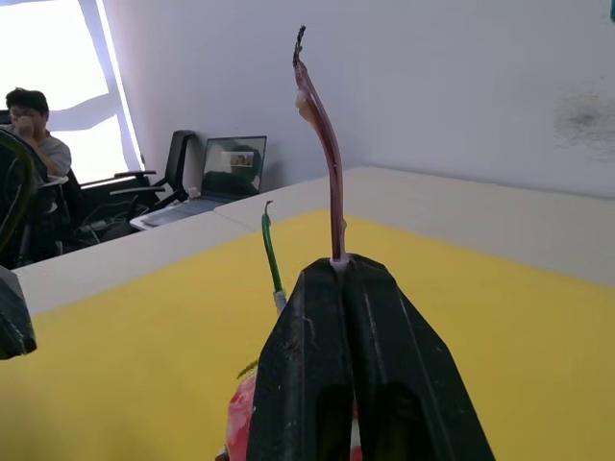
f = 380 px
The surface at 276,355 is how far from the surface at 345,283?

Looks like 2.4 cm.

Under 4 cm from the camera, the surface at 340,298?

no

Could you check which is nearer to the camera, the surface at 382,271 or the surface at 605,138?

The surface at 382,271 sits closer.

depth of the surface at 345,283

8.2 cm.

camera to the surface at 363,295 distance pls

About 7.4 cm from the camera.

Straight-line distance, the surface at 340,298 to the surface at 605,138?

Estimated: 63.6 cm.

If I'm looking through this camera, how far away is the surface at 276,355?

Around 6.4 cm.

